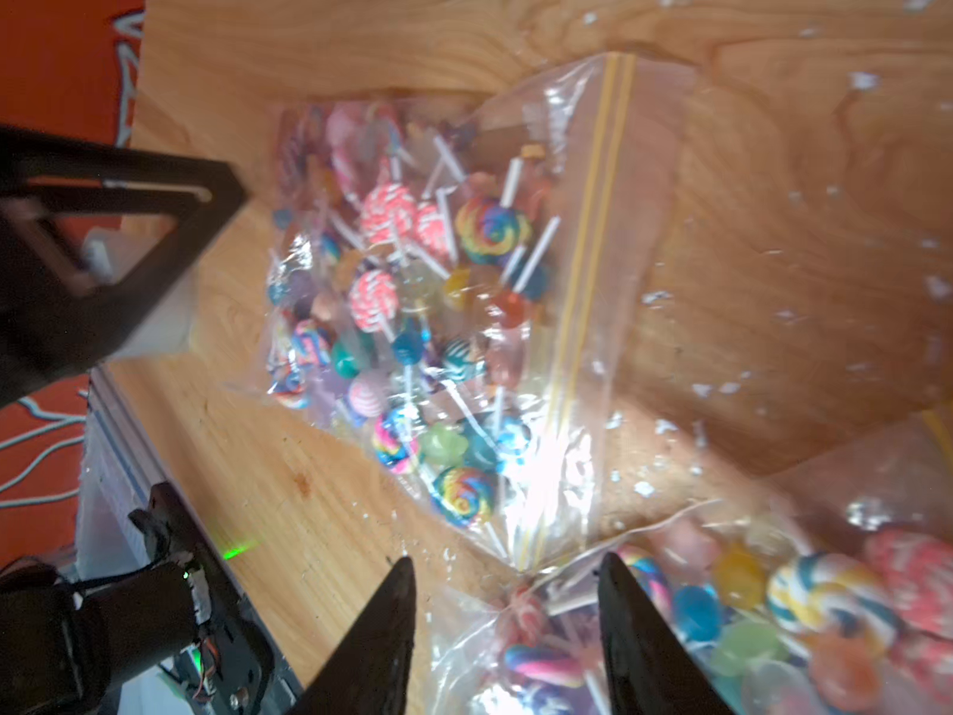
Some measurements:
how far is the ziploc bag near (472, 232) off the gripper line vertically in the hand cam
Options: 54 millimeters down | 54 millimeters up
54 millimeters up
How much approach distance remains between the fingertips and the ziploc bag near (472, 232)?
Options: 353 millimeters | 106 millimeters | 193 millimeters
106 millimeters
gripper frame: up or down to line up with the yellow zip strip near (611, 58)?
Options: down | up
up
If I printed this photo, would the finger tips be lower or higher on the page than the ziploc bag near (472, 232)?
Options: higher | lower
lower
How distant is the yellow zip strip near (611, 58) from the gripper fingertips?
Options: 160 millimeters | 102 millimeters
160 millimeters
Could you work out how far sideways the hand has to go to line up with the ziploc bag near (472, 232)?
17 millimeters left
